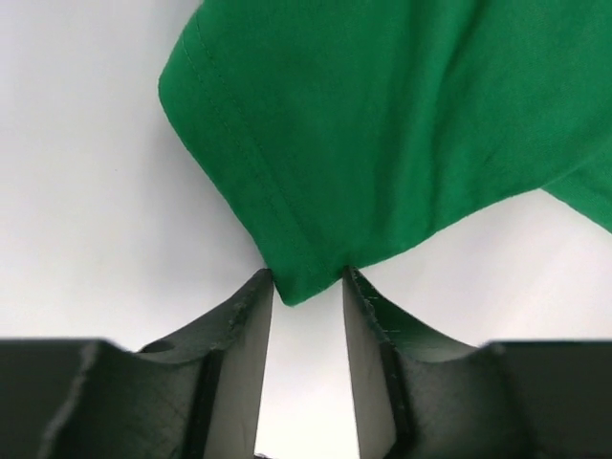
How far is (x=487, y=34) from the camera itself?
128 mm

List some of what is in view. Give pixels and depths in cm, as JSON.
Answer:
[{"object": "green shirt", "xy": [382, 124], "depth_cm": 13.9}]

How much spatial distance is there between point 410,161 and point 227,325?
0.094 m

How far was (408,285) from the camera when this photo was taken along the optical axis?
164 mm

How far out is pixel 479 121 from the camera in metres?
0.138

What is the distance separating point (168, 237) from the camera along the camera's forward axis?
148 millimetres

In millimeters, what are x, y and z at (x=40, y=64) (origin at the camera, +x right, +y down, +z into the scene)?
(-88, -55, 123)

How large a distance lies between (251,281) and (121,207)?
60 mm

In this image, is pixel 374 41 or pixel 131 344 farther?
pixel 131 344

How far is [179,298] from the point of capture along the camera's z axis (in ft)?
0.515

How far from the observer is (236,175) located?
0.135m

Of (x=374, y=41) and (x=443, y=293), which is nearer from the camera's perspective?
(x=374, y=41)

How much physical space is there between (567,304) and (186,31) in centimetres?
20.1

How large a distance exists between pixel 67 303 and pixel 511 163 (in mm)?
187

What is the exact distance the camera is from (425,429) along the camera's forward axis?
55mm

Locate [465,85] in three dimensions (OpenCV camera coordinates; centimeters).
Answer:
(5.8, -5.3, 13.5)

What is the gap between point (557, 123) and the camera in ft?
0.453
